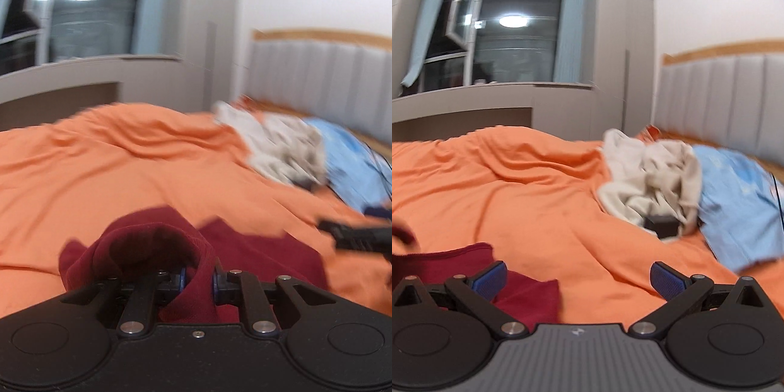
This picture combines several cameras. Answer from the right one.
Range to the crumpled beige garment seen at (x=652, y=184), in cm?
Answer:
The z-distance from the camera to the crumpled beige garment seen at (x=652, y=184) is 51.9 centimeters.
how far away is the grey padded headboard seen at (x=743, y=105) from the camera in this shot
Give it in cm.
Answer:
From where the picture was taken, the grey padded headboard seen at (x=743, y=105) is about 69.2 centimeters away.
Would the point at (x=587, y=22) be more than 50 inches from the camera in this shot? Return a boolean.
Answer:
True
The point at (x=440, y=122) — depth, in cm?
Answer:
The distance from the camera to the point at (x=440, y=122) is 154.1 centimeters.
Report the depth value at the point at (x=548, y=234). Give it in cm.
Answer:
The point at (x=548, y=234) appears at a camera distance of 34.2 centimeters.
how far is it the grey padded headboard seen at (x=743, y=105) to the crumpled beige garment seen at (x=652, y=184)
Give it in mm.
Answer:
The direct distance between the grey padded headboard seen at (x=743, y=105) and the crumpled beige garment seen at (x=652, y=184) works out to 610 millimeters.
